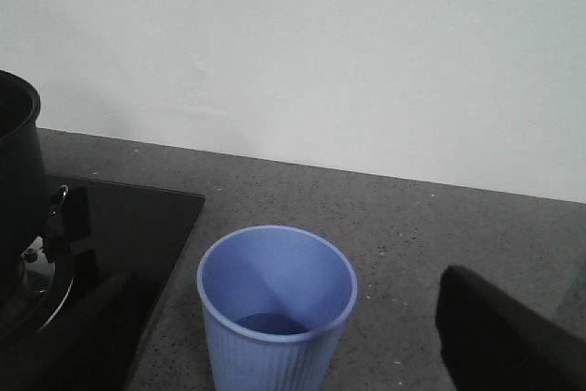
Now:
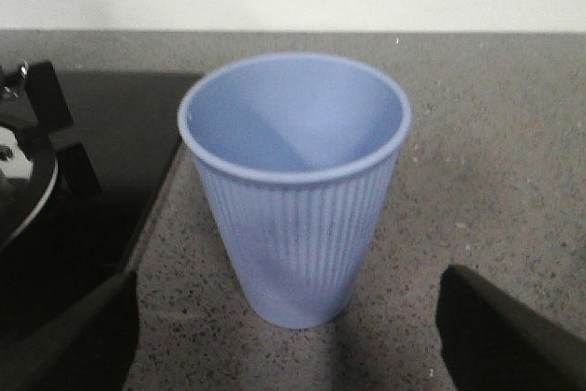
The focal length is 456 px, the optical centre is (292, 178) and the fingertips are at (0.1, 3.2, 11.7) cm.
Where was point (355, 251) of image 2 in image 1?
[310, 387]
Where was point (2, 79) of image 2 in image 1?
[49, 203]
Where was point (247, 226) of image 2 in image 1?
[235, 365]
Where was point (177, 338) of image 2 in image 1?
out of view
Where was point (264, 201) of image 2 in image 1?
[250, 350]
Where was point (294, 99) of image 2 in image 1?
[278, 258]
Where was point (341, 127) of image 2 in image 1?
[310, 283]
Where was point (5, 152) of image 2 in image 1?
[31, 255]
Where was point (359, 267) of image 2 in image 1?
out of view
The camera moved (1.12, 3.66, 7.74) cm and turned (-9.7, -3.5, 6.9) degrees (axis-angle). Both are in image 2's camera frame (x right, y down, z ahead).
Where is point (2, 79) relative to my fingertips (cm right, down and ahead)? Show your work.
Match in image 1: (49, 203)
Lens distortion: small
Without the rotation = (49, 203) rotated by (9.7, 3.5, -6.9) degrees = (84, 153)
Disparity in x = 84 - 2 = 82 px
Pixels from centre = 84 - 292 = -208 px
Depth = (focal length * move right - pixels from centre * move ahead) / disparity = (456 * 1.12 - (-208) * 7.74) / 82 = (510.72 - (-1609.92)) / 82 = 2120.64 / 82 = 25.9 cm
Right of the camera: about -16.3 cm
Down from the camera: about -5.6 cm
From the fingertips = (right, down, depth) - fingertips = (-16.3, -5.6, 25.9) - (0.1, 3.2, 11.7) = (-16.4, -8.8, 14.2) cm
Between the fingers? no
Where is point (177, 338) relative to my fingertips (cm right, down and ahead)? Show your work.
Match in image 1: out of view, so can't triangulate
Estimated depth: about 21.5 cm
Right of the camera = (x - centre x) * depth / focal length = (177 - 292) * 21.5 / 456 = -5.4 cm
Down from the camera = (y - centre y) * depth / focal length = (338 - 178) * 21.5 / 456 = 7.5 cm
From the fingertips = (right, down, depth) - fingertips = (-5.4, 7.5, 21.5) - (0.1, 3.2, 11.7) = (-5.5, 4.3, 9.8) cm
Between the fingers? no
